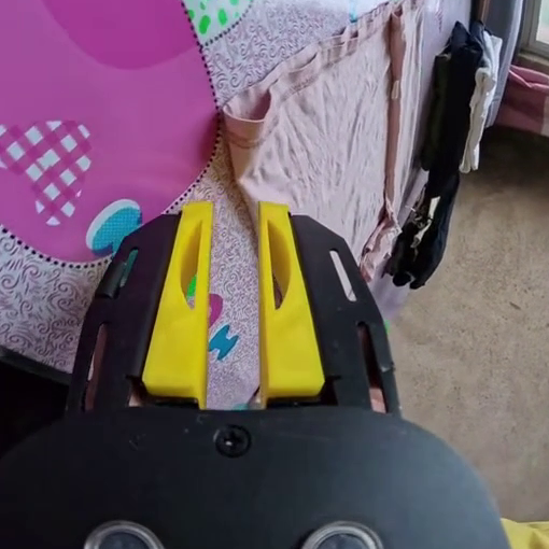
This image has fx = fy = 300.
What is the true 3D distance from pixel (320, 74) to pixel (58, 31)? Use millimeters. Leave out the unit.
182
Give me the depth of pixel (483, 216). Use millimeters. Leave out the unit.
1300
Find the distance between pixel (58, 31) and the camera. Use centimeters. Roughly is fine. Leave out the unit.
6
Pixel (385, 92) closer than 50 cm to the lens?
Yes.
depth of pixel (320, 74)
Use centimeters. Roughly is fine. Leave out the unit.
19
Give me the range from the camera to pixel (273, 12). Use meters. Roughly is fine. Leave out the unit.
0.13
